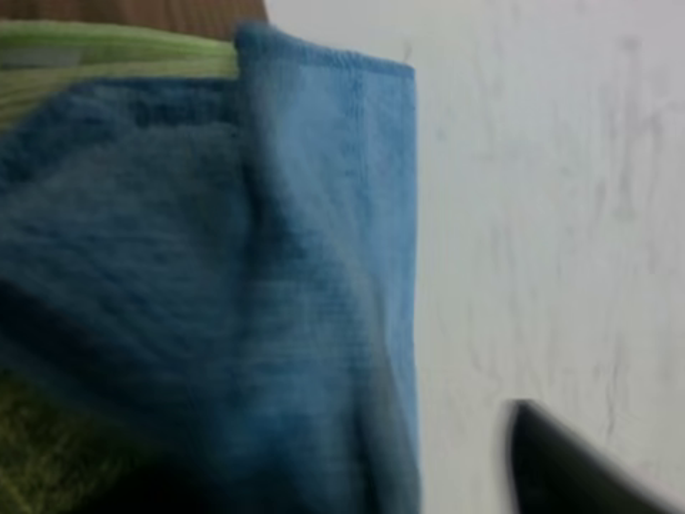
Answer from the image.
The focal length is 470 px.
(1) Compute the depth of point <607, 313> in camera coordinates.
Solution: 0.244 metres
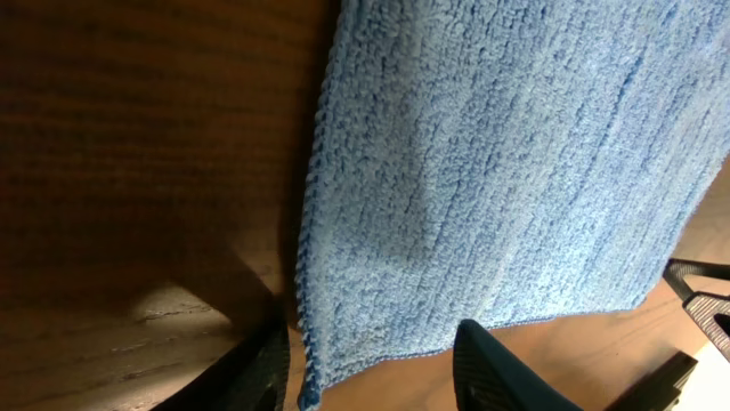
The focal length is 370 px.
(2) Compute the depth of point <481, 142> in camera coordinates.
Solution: 0.106 metres
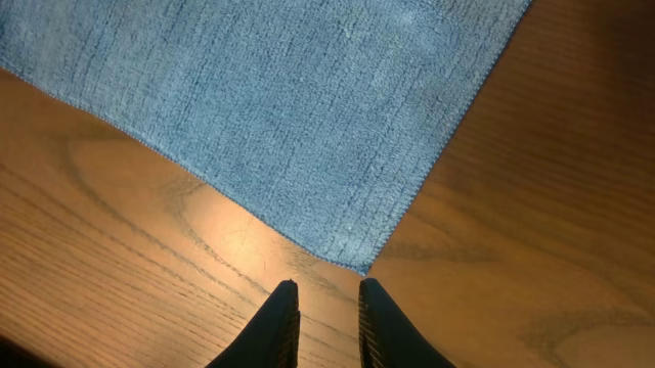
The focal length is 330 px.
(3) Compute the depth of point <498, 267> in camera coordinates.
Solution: 0.184 metres
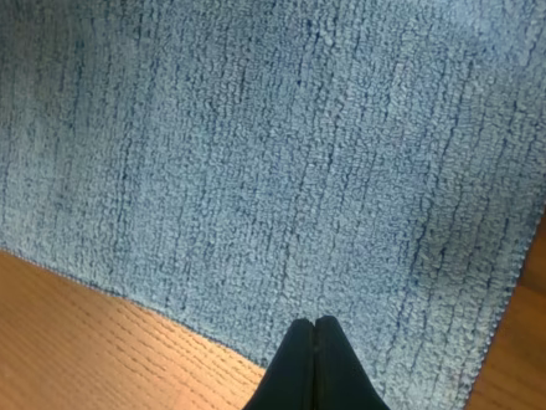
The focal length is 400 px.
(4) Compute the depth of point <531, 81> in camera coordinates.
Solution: 0.110 metres
